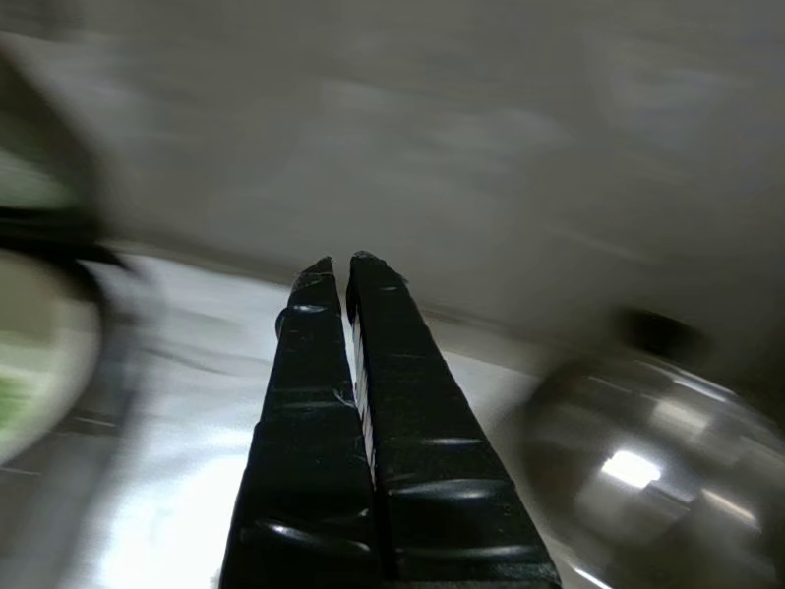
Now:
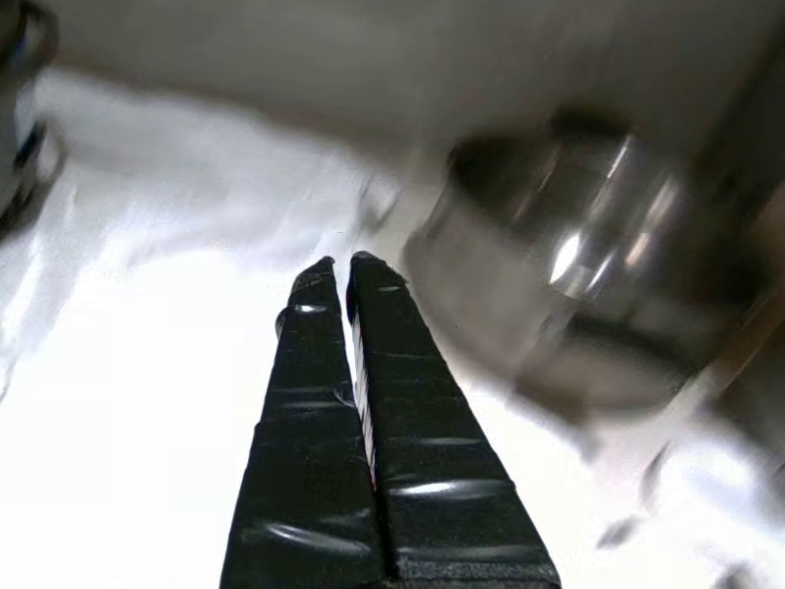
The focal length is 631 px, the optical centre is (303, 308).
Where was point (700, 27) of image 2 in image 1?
[781, 241]
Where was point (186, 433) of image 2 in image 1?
out of view
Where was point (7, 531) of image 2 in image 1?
out of view
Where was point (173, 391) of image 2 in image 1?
out of view
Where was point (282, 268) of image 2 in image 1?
hidden
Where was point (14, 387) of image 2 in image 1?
out of view
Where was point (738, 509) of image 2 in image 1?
out of view
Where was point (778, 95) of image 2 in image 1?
out of view
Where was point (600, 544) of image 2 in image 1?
out of view
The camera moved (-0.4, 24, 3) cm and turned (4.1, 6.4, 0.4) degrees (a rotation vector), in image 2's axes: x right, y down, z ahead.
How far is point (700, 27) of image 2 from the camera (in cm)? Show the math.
Match in image 1: (781, 241)
Lens distortion: small
With the camera's turn undone = (781, 241) rotated by (-4.1, -6.4, -0.4) degrees = (676, 287)
Parallax in y = 287 - 27 = 260 px
Pixels from centre = 287 - 308 = -21 px
Depth = (focal length * move down - pixels from centre * move ahead) / parallax = (631 * 24 - (-21) * 3) / 260 = (15144 - (-63)) / 260 = 15207 / 260 = 58.5 cm
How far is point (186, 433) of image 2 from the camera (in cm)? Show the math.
Match in image 1: out of view, so can't triangulate
Estimated depth: about 38.0 cm
